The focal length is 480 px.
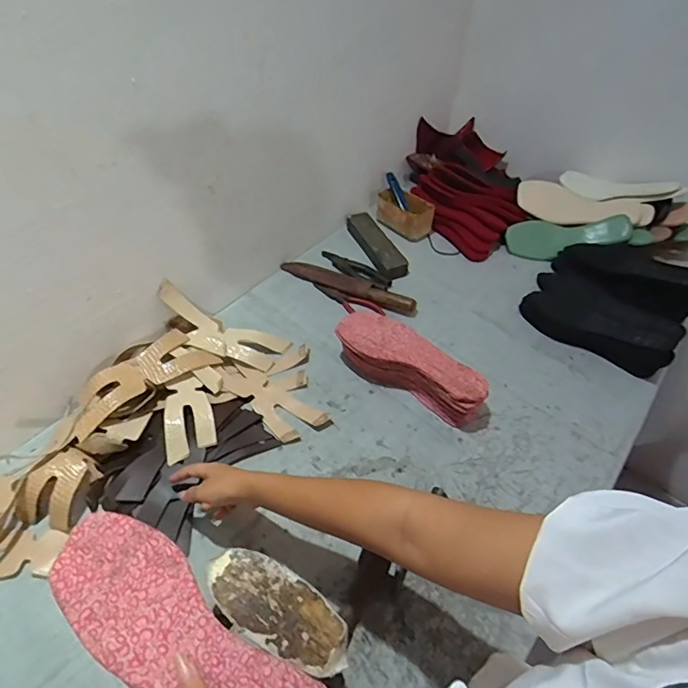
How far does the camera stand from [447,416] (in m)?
0.758

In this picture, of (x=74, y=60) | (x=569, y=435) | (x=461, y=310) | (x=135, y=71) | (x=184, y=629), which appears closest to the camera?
(x=184, y=629)

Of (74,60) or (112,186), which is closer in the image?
(74,60)

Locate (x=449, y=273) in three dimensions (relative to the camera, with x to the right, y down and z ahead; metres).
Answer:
(0.220, -0.147, 1.005)

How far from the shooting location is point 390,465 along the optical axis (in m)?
0.709

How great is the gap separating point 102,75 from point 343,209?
0.601 meters

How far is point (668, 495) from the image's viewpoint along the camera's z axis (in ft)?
5.120

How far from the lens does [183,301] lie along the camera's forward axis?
79.6cm

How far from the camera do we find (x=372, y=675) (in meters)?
0.532

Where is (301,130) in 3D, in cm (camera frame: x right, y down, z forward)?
(-7.7, -38.7, 87.5)

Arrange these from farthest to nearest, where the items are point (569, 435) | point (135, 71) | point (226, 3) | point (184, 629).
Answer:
point (569, 435)
point (226, 3)
point (135, 71)
point (184, 629)

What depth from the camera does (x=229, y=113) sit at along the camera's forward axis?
708mm

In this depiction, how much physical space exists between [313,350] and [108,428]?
34.5 cm

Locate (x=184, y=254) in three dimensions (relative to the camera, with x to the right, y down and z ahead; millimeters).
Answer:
(-256, -143, 775)

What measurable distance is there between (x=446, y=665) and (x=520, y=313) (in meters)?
0.622

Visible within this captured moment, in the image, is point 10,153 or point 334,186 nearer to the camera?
point 10,153

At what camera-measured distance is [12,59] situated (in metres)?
0.478

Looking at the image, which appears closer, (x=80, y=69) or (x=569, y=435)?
(x=80, y=69)

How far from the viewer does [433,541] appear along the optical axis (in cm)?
38.0

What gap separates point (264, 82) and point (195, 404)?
19.58 inches

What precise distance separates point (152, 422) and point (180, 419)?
0.056 metres

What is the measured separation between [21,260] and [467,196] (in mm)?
853

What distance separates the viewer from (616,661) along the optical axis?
0.807 ft
